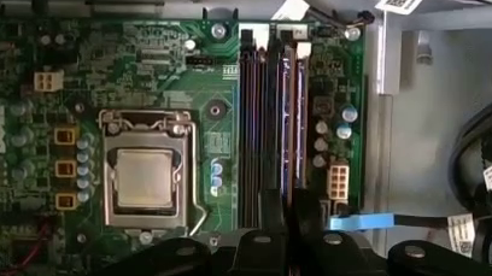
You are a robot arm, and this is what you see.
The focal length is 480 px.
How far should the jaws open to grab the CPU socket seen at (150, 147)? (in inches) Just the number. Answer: 1.9
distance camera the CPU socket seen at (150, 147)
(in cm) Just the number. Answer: 26.1
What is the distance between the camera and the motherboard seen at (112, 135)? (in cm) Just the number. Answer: 26.0
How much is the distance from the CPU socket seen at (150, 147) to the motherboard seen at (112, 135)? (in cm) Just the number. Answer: 2.1
